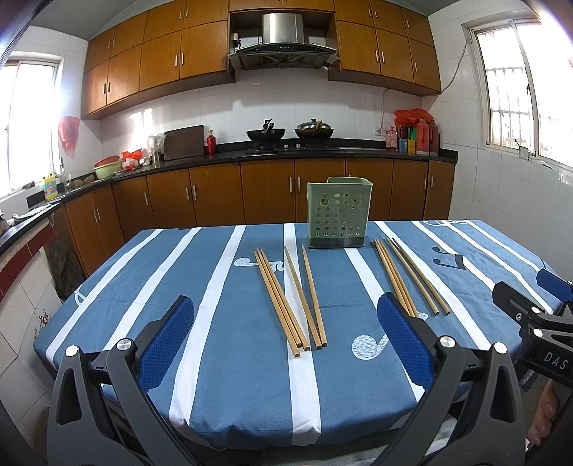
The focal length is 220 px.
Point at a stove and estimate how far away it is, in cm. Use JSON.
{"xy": [291, 147], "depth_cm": 167.3}
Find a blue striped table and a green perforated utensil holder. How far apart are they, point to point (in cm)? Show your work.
Blue striped table: pixel (201, 287), depth ≈ 35.5 cm
Green perforated utensil holder: pixel (338, 213), depth ≈ 44.6 cm
Offset across the image ≈ 28.8 cm
Depth offset = 44.6 - 35.5 = 9.1 cm
Distance = √(offset across the image² + depth offset²) = √(28.8² + 9.1²) = 30.2 cm
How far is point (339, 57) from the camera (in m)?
1.369
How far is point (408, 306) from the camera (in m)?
0.282
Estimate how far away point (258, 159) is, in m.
1.471
